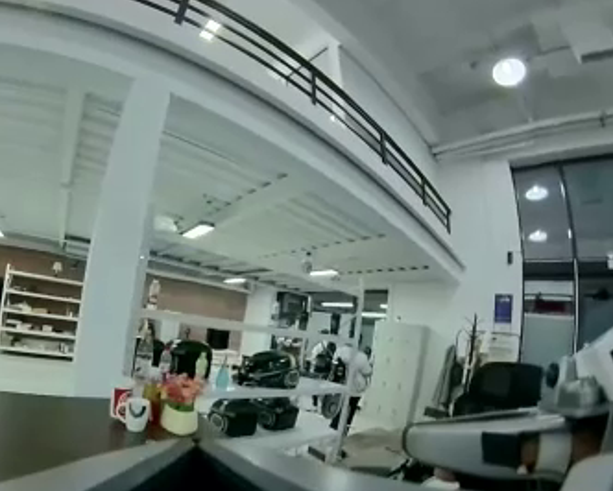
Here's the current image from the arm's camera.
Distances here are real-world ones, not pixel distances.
<question>What distance separates the spot at (41, 192) from the spot at (71, 329)?</question>
<answer>9.3 ft</answer>
<question>how far past the spot at (174, 174) is the spot at (392, 329), depth-wise</question>
<answer>7.8 ft</answer>
<question>How distant is the spot at (174, 174) from the spot at (392, 329)?</question>
<answer>13.7 ft</answer>
<question>camera to the spot at (41, 192) distance pls</question>
<answer>8.1 ft</answer>
<question>In terms of distance from the camera, by what margin does the spot at (71, 329) exceed the spot at (229, 174)?</question>
<answer>3.7 ft</answer>
<question>Judging from the image, how far is the spot at (133, 384) from the spot at (8, 237)?</question>
<answer>17.6 ft</answer>
